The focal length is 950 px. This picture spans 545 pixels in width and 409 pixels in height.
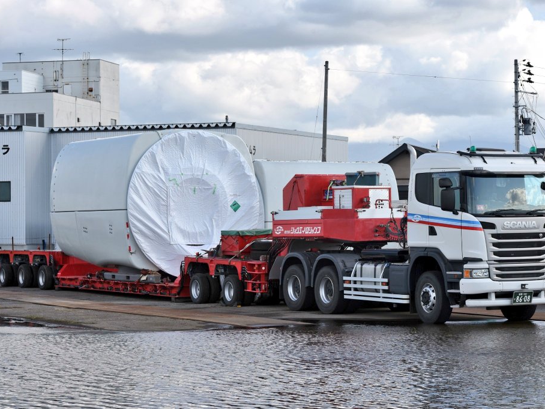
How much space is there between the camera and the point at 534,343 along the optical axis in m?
13.9

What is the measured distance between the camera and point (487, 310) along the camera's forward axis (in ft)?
67.0

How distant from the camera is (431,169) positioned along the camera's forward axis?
17.4 meters

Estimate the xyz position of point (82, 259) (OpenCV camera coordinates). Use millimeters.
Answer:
(-5535, 1609, 27646)

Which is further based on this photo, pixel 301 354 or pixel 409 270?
pixel 409 270

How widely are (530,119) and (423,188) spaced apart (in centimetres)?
2828

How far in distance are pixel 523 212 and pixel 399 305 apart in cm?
542

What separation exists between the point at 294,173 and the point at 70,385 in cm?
1629

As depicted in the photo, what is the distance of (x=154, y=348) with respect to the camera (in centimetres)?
1351

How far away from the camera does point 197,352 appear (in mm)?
13043

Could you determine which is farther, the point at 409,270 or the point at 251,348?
the point at 409,270

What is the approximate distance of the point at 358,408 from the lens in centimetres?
902

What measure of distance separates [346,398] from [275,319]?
868 cm

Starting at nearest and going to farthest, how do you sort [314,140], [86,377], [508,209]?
1. [86,377]
2. [508,209]
3. [314,140]

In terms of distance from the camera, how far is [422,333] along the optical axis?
15.4 meters

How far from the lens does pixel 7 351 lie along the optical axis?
43.3ft

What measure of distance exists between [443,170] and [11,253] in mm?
18465

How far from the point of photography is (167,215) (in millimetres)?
24573

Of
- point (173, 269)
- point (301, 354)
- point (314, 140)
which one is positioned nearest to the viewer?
point (301, 354)

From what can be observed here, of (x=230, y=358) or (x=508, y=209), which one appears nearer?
(x=230, y=358)

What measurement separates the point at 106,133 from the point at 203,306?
24153 millimetres

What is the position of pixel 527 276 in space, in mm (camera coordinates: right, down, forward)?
(4505, 1274, 16749)

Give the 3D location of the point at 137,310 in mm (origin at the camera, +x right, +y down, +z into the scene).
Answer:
(-2931, 2287, 20543)
